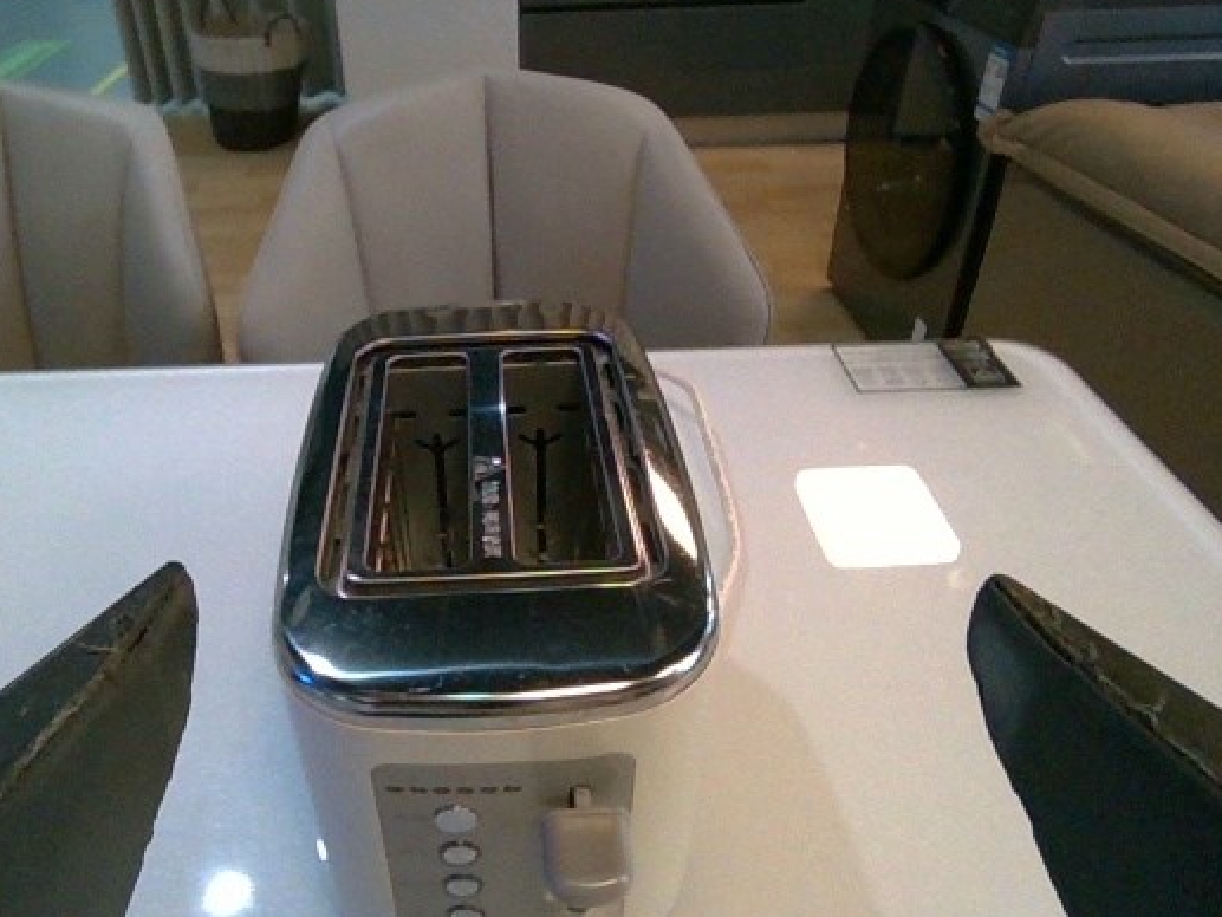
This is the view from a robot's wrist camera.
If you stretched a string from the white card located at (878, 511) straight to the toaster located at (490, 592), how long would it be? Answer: Roughly 41.3 centimeters
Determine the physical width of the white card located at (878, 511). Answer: Roughly 9.4 centimeters
